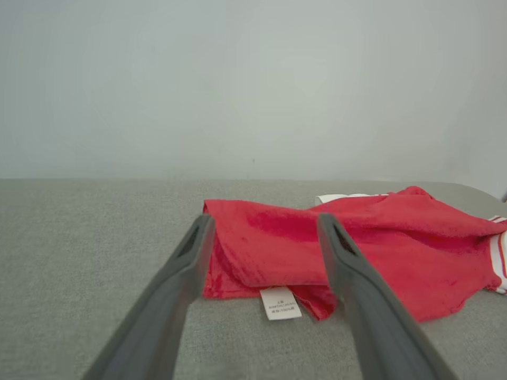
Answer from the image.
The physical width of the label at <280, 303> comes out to 0.027 meters.
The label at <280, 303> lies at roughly 0.200 meters from the camera.
